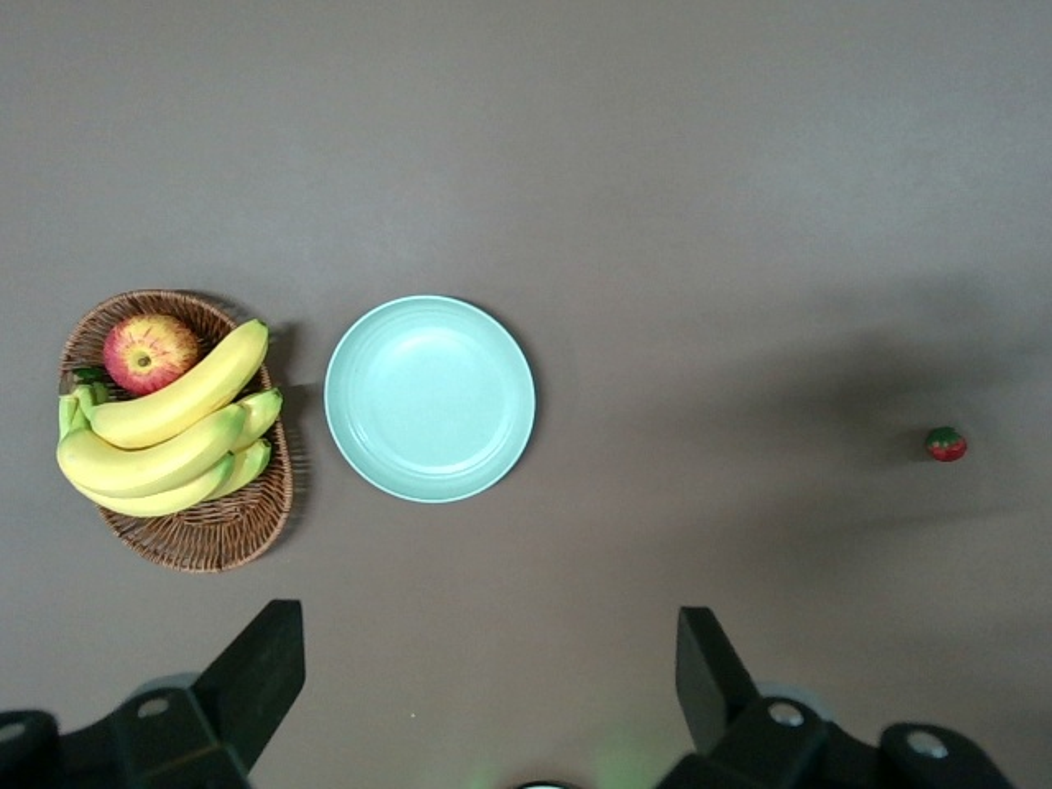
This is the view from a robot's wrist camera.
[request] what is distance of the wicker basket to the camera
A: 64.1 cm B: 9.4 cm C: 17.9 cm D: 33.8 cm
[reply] A
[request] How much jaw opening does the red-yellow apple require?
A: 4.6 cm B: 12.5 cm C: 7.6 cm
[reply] C
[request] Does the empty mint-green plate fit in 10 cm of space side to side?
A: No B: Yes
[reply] A
